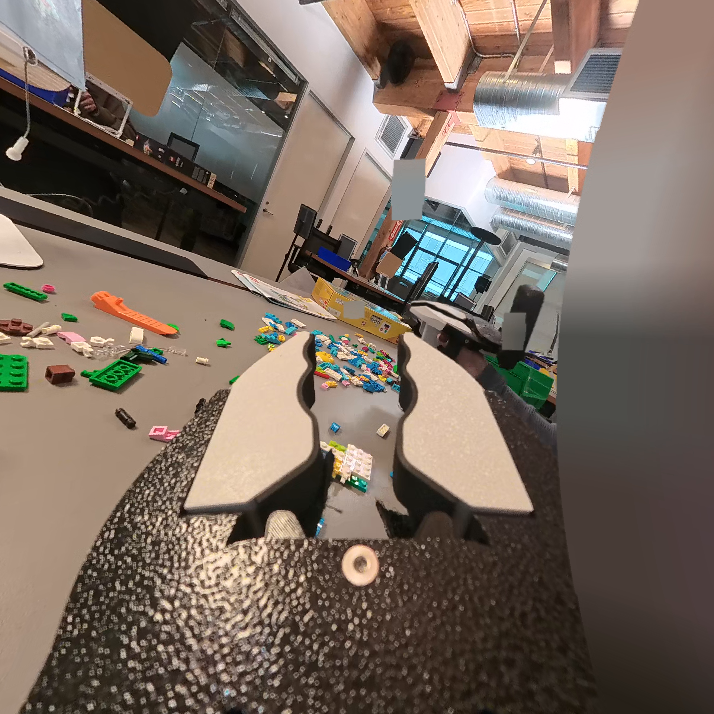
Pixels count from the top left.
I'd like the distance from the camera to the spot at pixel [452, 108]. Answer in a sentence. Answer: The camera depth at the spot at pixel [452, 108] is 3.48 m.
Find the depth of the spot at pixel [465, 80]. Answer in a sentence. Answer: The camera sees the spot at pixel [465, 80] at a depth of 3.40 m.
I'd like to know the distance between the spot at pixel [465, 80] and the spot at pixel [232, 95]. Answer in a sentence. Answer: Between the spot at pixel [465, 80] and the spot at pixel [232, 95], the distance is 2.59 m.
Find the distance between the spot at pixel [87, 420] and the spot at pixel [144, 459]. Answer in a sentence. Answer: The distance separating the spot at pixel [87, 420] and the spot at pixel [144, 459] is roughly 0.04 m.
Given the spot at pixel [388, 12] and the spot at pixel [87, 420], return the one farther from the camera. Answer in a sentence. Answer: When the spot at pixel [388, 12] and the spot at pixel [87, 420] are compared by camera distance, the farther is the spot at pixel [388, 12].
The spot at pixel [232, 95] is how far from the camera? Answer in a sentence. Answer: The estimated depth of the spot at pixel [232, 95] from the camera is 3.21 m.
